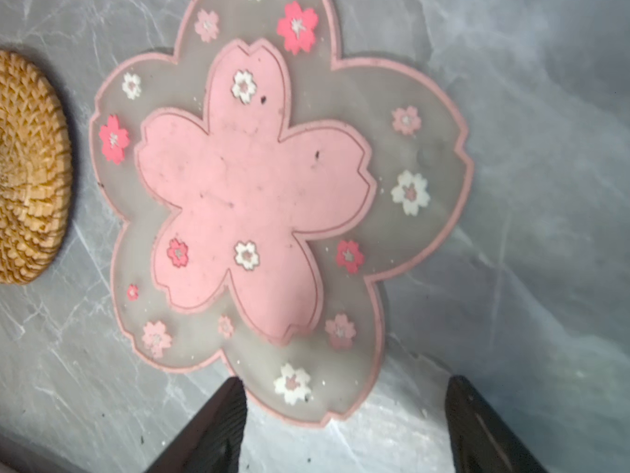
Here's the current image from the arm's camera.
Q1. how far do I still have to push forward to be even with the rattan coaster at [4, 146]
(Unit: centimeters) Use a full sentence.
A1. In the pointing direction, the distance still to close between the jaws and the rattan coaster at [4, 146] is 8.8 cm.

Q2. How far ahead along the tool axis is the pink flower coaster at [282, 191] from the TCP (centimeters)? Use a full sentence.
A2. To be level with the pink flower coaster at [282, 191], the gripper must still advance 4.2 cm.

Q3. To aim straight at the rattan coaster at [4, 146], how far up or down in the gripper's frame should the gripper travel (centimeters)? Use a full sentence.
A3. To line the gripper up with the rattan coaster at [4, 146] in its own frame, it must move 4.7 cm up.

